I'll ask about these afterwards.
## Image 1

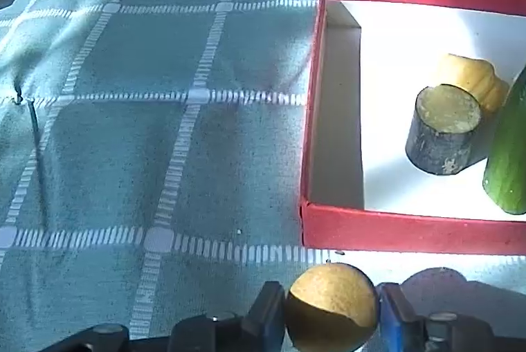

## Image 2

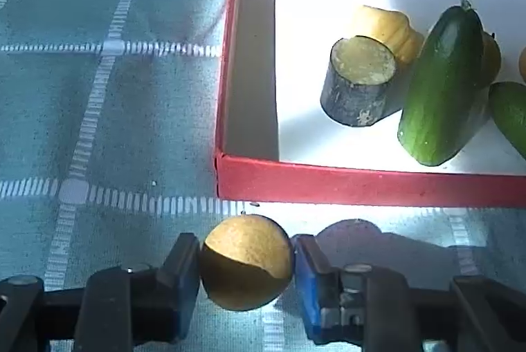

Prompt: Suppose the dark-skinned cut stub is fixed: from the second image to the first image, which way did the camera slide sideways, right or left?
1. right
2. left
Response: 2

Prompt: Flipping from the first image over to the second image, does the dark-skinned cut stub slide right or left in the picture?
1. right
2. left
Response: 2

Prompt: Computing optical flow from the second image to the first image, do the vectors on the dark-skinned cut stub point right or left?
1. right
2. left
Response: 1

